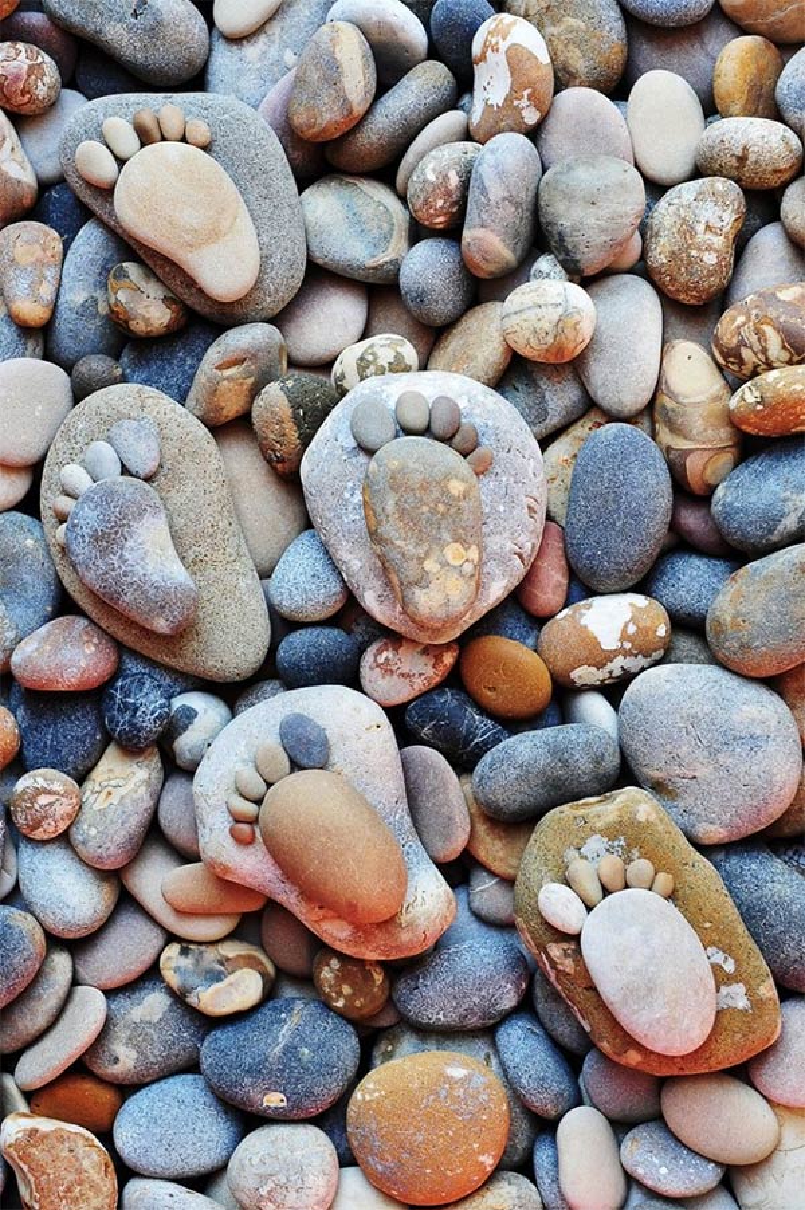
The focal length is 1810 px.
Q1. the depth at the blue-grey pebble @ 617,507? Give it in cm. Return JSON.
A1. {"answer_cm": 70.1}

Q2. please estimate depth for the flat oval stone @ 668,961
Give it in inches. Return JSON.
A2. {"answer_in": 25.5}

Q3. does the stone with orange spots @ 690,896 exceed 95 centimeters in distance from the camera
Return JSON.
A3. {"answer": false}

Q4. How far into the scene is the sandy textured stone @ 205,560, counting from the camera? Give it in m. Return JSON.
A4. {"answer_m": 0.713}

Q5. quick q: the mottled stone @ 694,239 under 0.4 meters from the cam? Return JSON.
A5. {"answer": false}

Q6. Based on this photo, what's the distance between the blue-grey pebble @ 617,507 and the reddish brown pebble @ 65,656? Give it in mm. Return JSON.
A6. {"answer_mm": 222}

